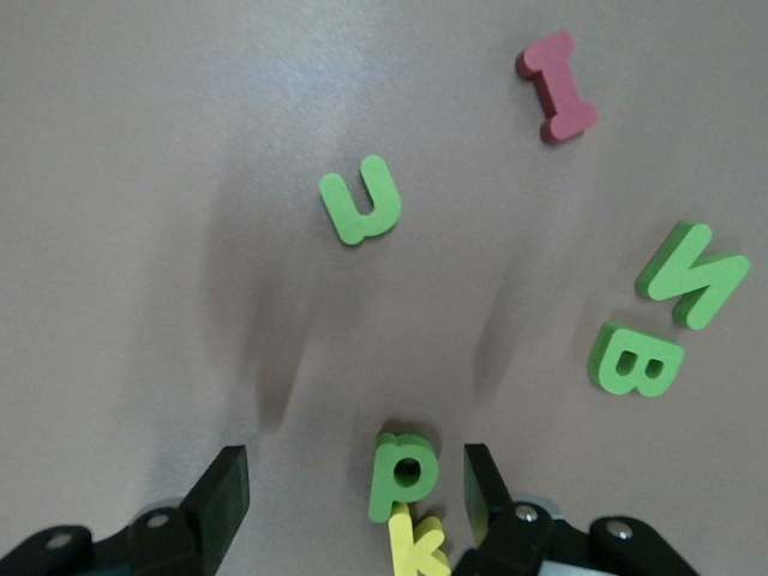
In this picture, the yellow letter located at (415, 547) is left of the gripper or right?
right
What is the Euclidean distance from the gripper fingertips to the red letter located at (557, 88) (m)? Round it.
0.14
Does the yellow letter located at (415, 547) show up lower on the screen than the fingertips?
yes
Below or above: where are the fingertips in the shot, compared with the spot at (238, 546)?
above
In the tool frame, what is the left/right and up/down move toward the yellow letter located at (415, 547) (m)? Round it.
0.02 right and 0.04 down
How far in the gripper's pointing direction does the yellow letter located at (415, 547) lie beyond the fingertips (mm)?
8
